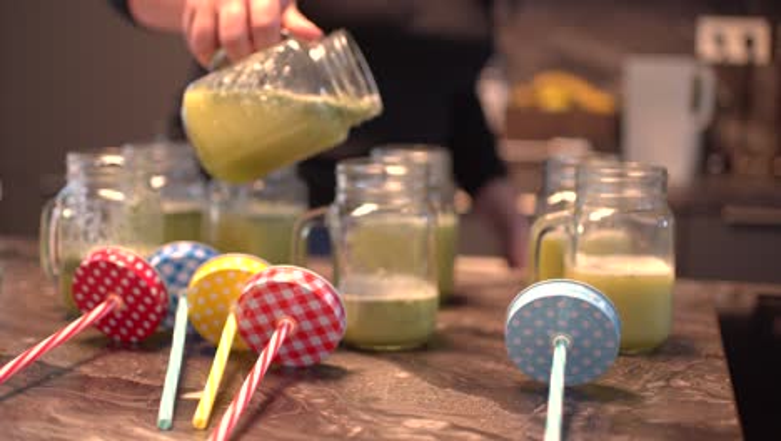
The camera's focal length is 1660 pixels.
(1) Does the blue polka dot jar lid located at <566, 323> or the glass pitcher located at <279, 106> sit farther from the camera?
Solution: glass pitcher
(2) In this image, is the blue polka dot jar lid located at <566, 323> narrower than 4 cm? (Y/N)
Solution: N
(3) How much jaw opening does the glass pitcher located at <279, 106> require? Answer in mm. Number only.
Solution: 83
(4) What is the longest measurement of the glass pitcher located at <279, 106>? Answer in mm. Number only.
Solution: 139
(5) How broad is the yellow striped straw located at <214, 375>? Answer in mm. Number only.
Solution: 7
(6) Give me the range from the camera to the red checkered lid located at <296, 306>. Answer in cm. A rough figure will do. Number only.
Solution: 107
